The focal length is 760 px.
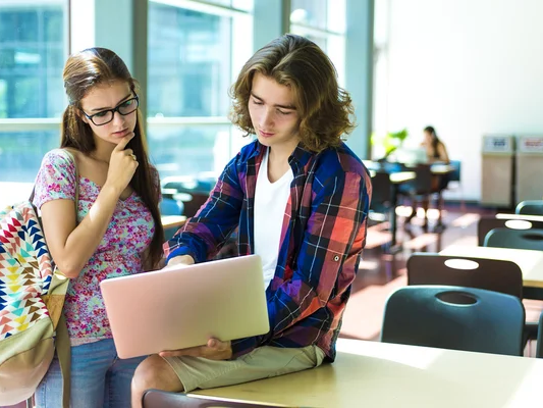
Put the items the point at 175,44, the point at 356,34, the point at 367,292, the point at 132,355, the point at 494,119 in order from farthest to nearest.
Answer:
the point at 494,119
the point at 356,34
the point at 175,44
the point at 367,292
the point at 132,355

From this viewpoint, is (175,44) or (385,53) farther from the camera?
(385,53)

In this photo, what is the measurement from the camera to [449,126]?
12.4 m

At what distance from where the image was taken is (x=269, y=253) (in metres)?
1.76

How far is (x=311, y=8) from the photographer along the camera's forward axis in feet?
33.1

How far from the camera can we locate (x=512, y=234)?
380 centimetres

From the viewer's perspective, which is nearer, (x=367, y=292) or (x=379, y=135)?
(x=367, y=292)

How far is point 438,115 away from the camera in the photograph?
1246 centimetres

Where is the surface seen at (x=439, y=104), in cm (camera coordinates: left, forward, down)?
(-276, 1244, -163)

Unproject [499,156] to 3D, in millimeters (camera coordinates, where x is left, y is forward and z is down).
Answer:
(-3531, 11697, -733)

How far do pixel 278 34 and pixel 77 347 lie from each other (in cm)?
623

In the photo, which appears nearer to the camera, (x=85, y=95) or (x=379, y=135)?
(x=85, y=95)

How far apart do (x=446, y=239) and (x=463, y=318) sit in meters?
6.50

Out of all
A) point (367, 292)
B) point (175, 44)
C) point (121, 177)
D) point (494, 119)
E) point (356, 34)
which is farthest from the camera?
point (494, 119)

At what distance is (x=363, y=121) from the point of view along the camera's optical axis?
1000cm

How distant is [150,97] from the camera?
270 inches

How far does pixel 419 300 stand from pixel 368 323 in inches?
104

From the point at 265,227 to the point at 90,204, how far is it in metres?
0.42

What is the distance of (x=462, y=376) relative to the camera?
1705mm

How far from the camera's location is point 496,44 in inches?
470

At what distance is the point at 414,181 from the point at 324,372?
25.7 ft

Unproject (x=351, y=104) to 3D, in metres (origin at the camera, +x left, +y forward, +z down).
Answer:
(-0.19, 1.82, -0.24)

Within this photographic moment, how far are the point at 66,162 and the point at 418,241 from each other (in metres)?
7.14
